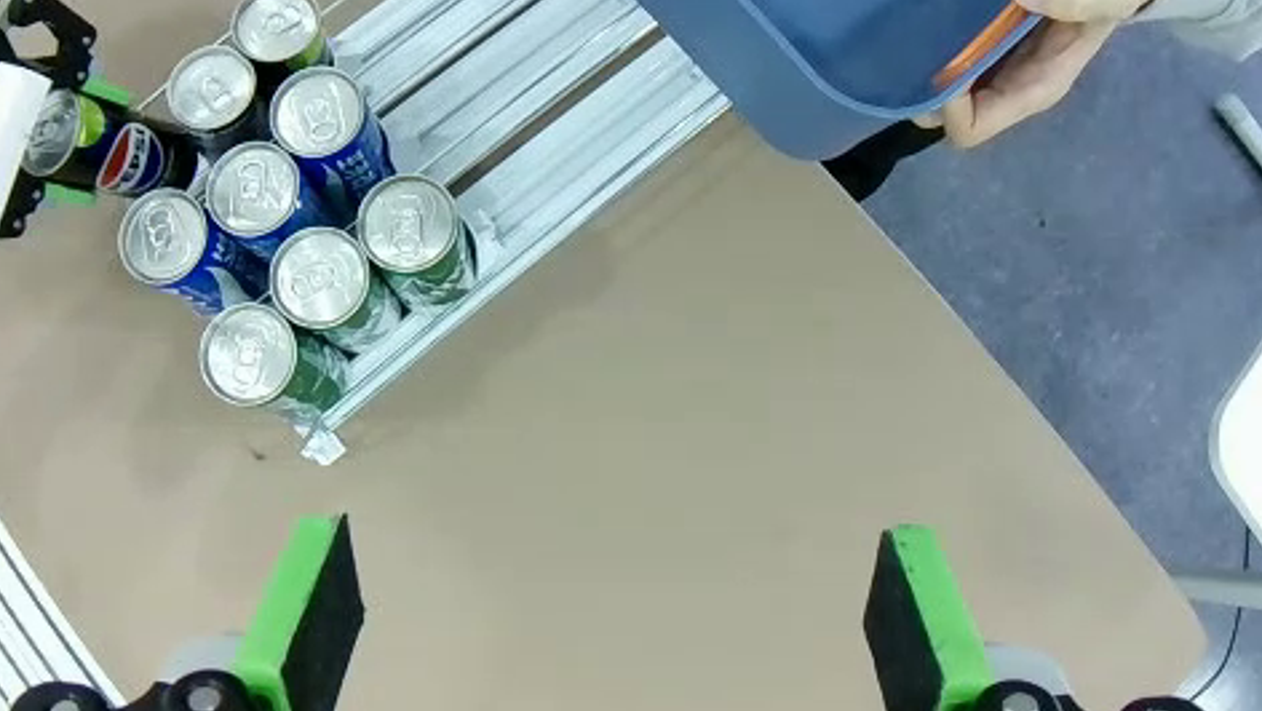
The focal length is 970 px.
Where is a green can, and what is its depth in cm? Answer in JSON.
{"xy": [418, 239], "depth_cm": 47.9}
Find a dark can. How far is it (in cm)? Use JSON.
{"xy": [175, 249], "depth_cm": 47.1}
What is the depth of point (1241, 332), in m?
1.575
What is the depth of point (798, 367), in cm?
61.7
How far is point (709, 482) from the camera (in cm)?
59.9
